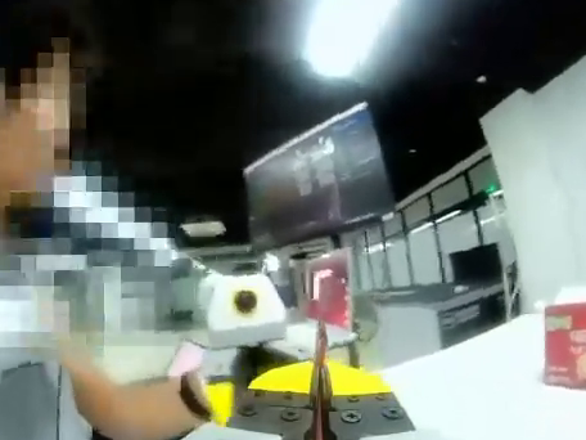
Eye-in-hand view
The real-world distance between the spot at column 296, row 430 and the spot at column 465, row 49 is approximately 249cm.
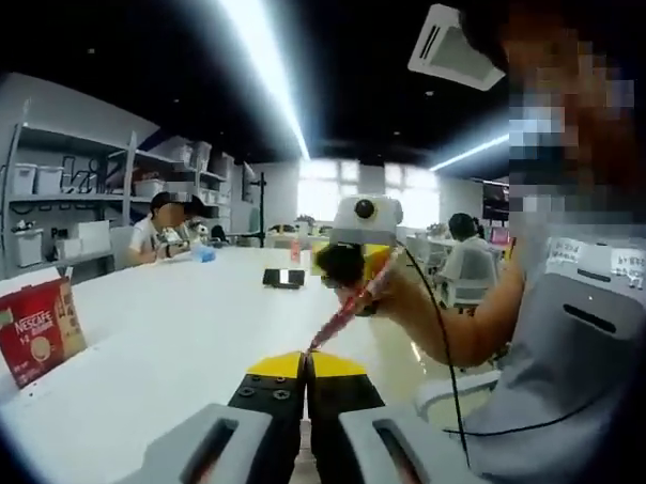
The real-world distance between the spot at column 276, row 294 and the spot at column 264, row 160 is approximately 496cm.
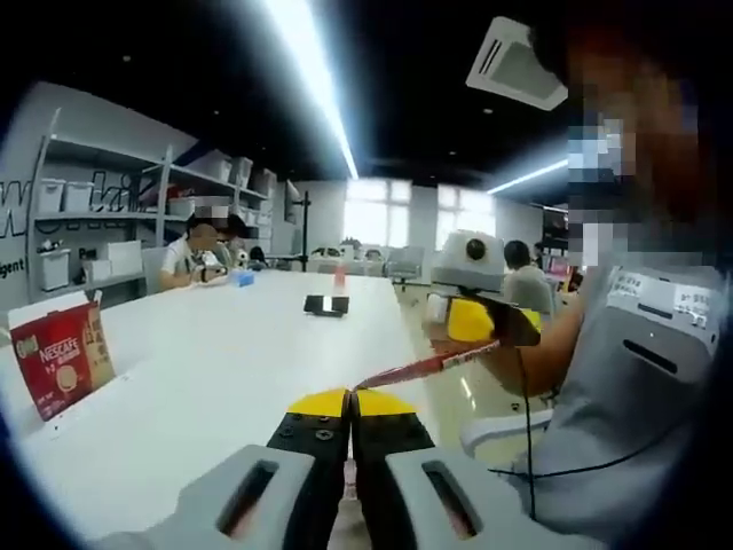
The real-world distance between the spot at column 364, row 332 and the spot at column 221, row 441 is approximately 54cm.
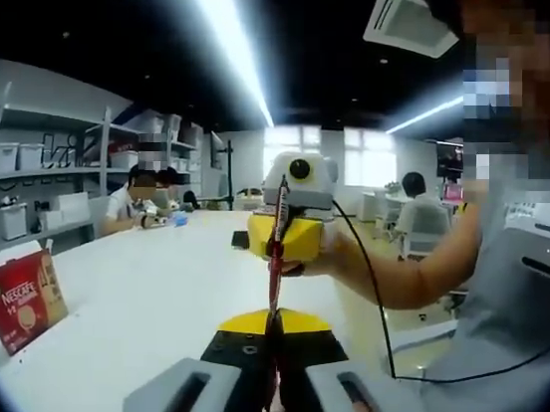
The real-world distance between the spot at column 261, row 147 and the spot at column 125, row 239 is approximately 452cm.
